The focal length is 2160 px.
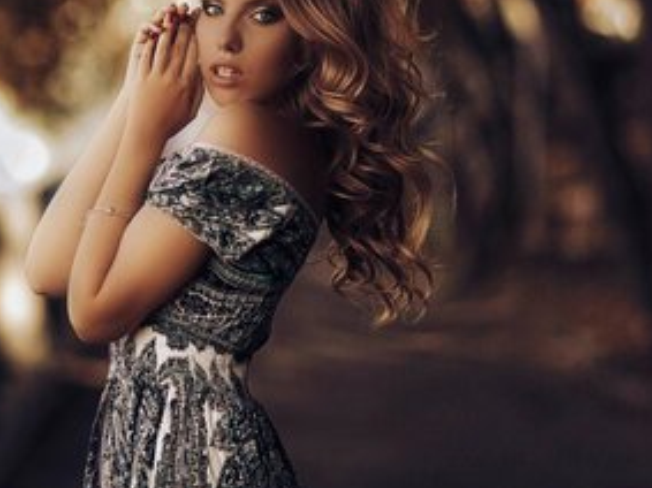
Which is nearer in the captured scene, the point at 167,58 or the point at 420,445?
the point at 167,58

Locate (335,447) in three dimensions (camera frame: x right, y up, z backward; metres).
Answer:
(0.05, -1.17, -12.42)

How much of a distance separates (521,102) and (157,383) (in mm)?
25044

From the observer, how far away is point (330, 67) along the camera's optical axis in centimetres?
346

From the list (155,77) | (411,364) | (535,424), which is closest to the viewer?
(155,77)

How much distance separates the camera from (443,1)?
2379 centimetres

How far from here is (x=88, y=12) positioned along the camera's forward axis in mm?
26013

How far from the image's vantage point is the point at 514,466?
1183 centimetres

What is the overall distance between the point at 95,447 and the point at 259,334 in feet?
1.15

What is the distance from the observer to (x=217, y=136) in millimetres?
3470

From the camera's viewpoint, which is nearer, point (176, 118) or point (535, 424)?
point (176, 118)

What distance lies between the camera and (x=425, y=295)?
3.84 metres

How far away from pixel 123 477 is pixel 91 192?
480 millimetres

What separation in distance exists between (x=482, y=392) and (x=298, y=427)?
2438 mm

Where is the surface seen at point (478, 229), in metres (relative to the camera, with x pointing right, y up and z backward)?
(1.80, 0.18, -25.64)

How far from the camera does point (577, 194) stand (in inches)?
1109

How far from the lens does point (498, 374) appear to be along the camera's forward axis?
16686 millimetres

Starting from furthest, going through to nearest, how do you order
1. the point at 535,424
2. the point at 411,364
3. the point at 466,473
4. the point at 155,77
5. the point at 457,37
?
the point at 457,37
the point at 411,364
the point at 535,424
the point at 466,473
the point at 155,77

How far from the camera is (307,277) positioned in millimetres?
31038

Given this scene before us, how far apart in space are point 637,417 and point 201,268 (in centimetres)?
1073

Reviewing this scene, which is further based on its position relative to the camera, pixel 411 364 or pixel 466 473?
pixel 411 364

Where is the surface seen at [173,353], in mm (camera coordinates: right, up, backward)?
(-250, -180, -3545)

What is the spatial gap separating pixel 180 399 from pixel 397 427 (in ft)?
32.7
